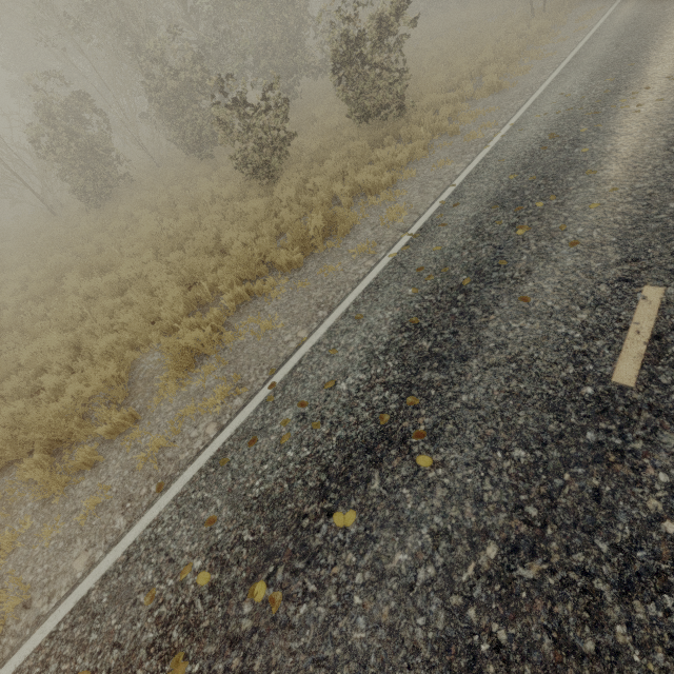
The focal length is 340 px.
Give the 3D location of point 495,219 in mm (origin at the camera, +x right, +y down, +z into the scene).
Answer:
(2725, -2018, 5793)

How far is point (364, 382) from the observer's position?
4.25 meters

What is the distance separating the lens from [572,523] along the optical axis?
8.62ft

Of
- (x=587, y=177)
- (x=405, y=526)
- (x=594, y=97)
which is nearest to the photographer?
(x=405, y=526)

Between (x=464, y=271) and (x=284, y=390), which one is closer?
(x=284, y=390)

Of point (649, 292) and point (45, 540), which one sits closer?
point (649, 292)

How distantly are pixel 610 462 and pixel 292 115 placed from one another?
20.4 meters

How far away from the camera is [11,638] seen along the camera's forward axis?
3.58 metres

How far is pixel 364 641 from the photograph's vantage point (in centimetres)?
253

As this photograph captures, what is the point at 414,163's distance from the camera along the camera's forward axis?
9.07 metres

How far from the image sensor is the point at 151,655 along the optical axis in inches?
115

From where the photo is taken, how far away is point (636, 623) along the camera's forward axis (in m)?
2.19

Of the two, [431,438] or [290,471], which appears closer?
[431,438]

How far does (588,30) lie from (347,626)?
1941cm

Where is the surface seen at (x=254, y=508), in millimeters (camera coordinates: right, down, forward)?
(-874, 1809, 3562)

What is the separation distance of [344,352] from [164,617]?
335 cm

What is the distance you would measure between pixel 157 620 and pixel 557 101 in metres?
12.4

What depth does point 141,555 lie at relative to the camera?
3627 mm

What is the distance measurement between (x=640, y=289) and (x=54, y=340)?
1052cm

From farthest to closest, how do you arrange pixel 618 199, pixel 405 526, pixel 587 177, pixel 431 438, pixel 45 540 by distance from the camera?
1. pixel 587 177
2. pixel 618 199
3. pixel 45 540
4. pixel 431 438
5. pixel 405 526

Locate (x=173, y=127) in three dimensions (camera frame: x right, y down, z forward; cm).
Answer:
(-748, -955, 1540)

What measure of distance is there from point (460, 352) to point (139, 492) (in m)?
4.50

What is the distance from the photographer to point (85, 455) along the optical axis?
4.85 meters
